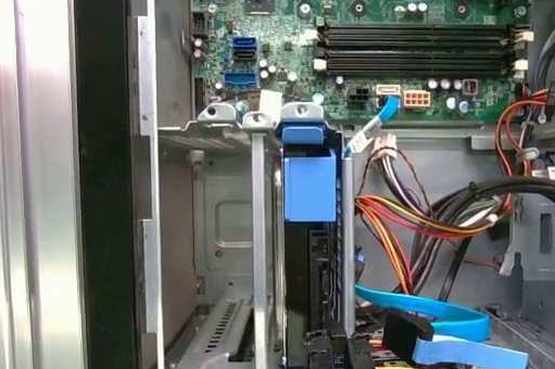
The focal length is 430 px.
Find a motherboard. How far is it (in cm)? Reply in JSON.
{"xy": [339, 21], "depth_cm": 31.0}
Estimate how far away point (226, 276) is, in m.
0.331
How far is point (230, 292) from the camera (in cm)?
33.0
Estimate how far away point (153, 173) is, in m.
0.163
